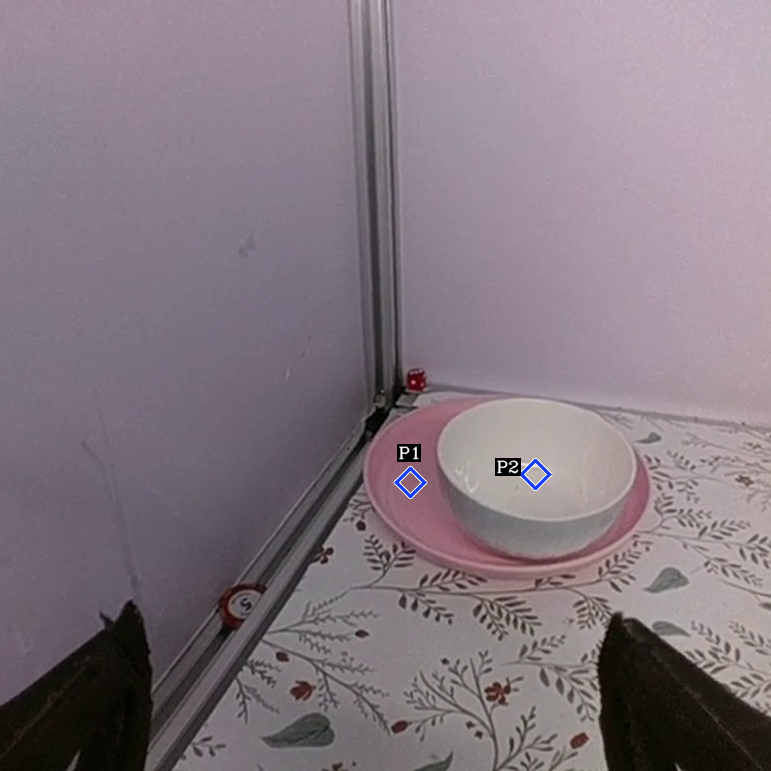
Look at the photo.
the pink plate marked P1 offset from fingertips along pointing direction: 23.9 cm
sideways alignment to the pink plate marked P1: right by 2.4 cm
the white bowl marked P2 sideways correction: right by 10.3 cm
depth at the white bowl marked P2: 33.8 cm
